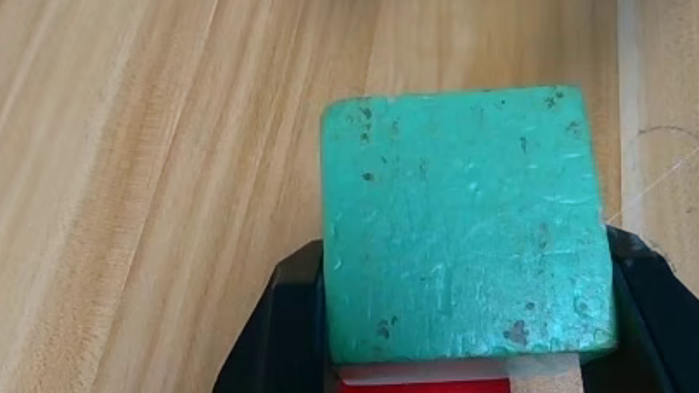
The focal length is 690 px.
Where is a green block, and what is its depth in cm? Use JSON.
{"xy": [469, 270], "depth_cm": 10.4}
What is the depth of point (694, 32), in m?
0.225
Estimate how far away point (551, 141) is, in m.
0.109
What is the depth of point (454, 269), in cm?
10.4
